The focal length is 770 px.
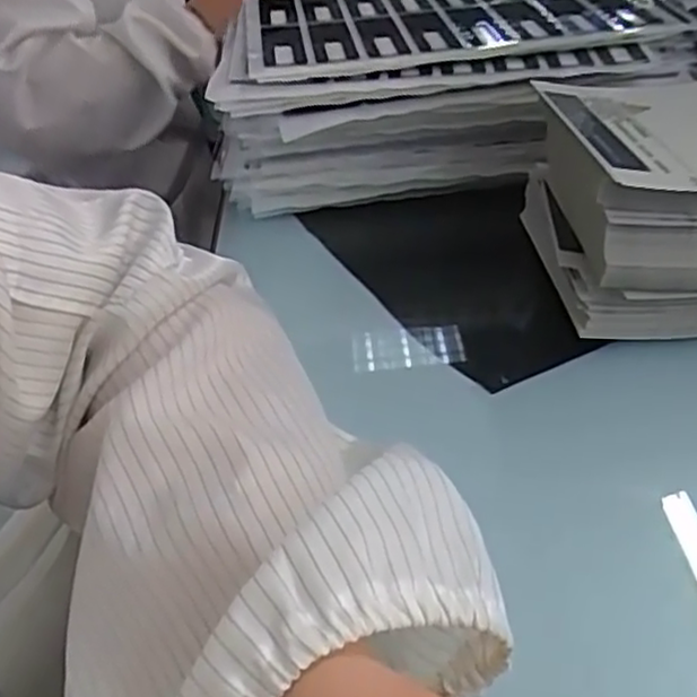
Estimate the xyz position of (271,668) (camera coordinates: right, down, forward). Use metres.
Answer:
(-0.018, 0.077, 0.189)

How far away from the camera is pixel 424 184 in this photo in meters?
0.526

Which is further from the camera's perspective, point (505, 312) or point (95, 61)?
point (95, 61)

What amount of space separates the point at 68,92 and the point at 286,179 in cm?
32.6

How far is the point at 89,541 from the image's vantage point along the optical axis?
0.263 meters

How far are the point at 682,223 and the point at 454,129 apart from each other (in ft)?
0.621

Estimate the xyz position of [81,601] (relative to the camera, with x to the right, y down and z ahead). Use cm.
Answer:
(-8.8, 8.4, 26.1)

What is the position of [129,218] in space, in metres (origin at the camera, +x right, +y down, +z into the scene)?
(-0.097, -0.057, 0.342)

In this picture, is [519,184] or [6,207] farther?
[519,184]

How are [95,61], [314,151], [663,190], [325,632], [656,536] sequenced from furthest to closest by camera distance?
1. [95,61]
2. [314,151]
3. [656,536]
4. [663,190]
5. [325,632]

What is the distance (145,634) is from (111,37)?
62.6cm

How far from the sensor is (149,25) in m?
0.721

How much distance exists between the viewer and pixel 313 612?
0.198m

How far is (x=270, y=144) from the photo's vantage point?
0.494m

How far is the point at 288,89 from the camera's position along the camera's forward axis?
0.467 m

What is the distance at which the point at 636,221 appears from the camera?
0.347 metres

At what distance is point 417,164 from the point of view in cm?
51.9

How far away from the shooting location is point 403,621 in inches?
7.98

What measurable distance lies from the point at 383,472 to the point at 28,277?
15.3cm

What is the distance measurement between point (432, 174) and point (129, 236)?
25.0cm

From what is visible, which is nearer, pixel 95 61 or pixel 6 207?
pixel 6 207

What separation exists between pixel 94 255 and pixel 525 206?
0.897ft

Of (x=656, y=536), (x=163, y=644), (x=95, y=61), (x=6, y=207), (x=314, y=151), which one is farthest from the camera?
(x=95, y=61)
